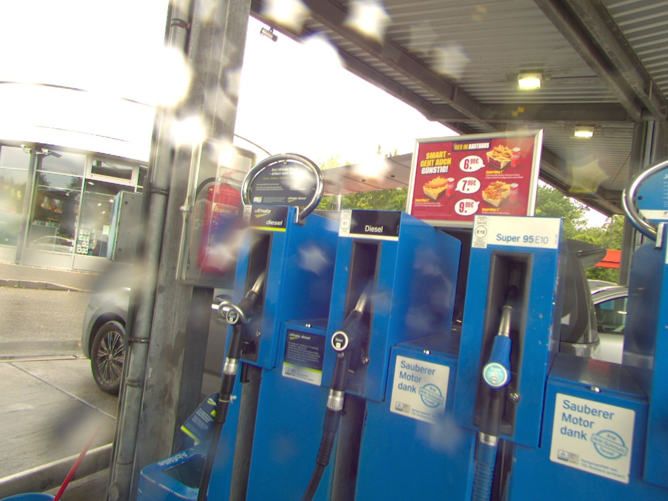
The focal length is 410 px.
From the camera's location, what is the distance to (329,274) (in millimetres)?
1556

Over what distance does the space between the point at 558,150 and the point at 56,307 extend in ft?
29.1

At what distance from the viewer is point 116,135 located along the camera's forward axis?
1319 centimetres

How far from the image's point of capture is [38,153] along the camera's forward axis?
43.0 ft

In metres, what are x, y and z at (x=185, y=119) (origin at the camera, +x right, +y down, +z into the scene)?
(-0.73, -0.62, 2.05)

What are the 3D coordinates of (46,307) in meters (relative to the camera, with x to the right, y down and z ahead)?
(-5.34, 1.02, 7.74)

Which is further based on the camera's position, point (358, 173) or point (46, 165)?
point (46, 165)

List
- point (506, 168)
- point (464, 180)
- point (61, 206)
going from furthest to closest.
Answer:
1. point (61, 206)
2. point (464, 180)
3. point (506, 168)

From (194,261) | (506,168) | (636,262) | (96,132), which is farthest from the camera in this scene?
(96,132)

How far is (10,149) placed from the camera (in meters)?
14.4

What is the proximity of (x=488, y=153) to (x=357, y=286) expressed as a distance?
0.76 metres

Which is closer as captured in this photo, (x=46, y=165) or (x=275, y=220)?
(x=275, y=220)

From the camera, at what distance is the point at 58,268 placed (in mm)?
13133

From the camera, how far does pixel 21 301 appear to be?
8.00m

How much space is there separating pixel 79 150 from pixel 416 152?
1486 cm

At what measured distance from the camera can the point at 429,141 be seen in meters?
1.32

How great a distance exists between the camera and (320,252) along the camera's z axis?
146 cm

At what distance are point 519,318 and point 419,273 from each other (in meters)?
1.19

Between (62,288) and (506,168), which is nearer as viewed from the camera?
(506,168)

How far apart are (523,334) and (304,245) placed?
4.50 ft

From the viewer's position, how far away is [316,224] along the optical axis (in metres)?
1.40

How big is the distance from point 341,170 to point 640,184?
859cm

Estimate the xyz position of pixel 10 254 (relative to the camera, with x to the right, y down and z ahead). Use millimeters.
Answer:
(-10215, 139, 13224)
